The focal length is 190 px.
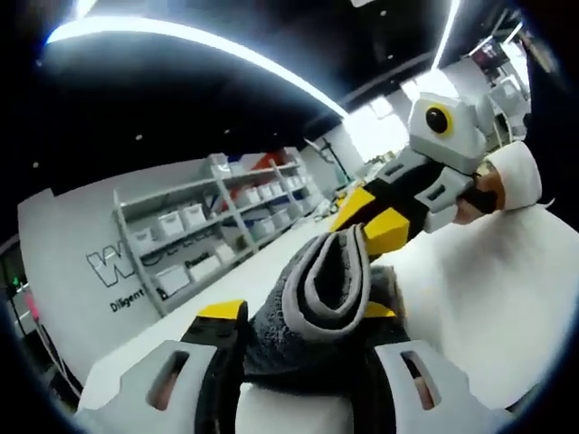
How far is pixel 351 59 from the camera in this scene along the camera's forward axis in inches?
99.39

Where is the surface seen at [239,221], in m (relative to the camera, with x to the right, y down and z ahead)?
(-0.746, 0.075, 2.608)

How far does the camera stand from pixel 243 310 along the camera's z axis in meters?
0.098

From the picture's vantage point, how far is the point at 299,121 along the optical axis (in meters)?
4.370

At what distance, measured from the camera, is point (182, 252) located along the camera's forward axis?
243.1 cm

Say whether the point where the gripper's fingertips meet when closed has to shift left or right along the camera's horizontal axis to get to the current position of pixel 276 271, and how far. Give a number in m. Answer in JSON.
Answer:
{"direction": "left", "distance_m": 0.050}

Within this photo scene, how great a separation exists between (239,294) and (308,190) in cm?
458.9

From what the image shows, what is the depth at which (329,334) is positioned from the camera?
0.212ft

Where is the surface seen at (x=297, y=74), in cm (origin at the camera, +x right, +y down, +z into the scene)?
(6.5, -211.2, 228.8)

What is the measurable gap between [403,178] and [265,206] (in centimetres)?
386.9

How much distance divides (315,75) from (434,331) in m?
3.701

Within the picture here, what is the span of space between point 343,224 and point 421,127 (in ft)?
0.381

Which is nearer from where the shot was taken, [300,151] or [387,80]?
[387,80]

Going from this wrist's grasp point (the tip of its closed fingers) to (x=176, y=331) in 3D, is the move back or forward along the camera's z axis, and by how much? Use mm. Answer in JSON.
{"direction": "forward", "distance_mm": 304}

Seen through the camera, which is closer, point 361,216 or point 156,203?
point 361,216

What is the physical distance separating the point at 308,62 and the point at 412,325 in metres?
3.334

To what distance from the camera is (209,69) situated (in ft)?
5.203

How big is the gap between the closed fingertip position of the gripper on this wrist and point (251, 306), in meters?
0.341

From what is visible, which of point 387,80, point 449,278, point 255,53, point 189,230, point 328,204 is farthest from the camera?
point 387,80

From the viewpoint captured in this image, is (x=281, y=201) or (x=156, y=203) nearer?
(x=156, y=203)

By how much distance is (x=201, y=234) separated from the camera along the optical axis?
2790 millimetres

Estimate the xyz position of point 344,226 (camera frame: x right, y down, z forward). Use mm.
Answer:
(38, 7, 137)

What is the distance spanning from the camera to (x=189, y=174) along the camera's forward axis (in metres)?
2.941

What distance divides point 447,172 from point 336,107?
4.876m

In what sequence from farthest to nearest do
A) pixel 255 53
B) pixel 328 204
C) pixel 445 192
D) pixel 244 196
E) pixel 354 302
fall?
pixel 244 196 > pixel 255 53 > pixel 328 204 > pixel 445 192 > pixel 354 302

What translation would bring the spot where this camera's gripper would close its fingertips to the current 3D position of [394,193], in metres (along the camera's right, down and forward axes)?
(0.085, -0.069, 0.014)

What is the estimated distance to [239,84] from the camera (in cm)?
216.5
